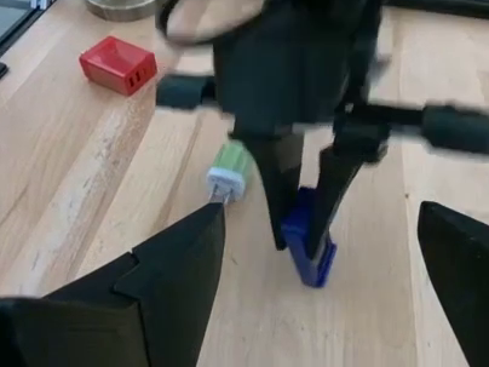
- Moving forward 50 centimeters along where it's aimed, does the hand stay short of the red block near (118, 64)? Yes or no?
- no
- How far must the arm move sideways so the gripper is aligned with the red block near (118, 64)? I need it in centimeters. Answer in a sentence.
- Lining my fingers up with the red block near (118, 64) takes a sideways move of 16.8 centimeters left.
